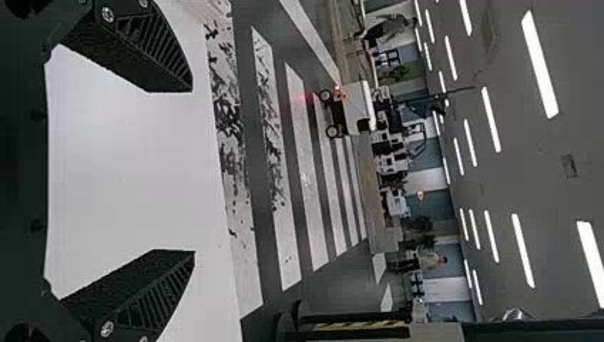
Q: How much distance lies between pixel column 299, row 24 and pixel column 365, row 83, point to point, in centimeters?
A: 122.6 cm
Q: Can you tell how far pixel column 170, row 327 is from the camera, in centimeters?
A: 40.6 cm
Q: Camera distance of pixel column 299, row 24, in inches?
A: 169.2 in
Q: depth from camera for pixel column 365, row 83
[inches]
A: 174.1 in
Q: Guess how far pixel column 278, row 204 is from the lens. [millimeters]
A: 2595 mm
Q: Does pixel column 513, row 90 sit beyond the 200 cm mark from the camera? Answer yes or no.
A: yes
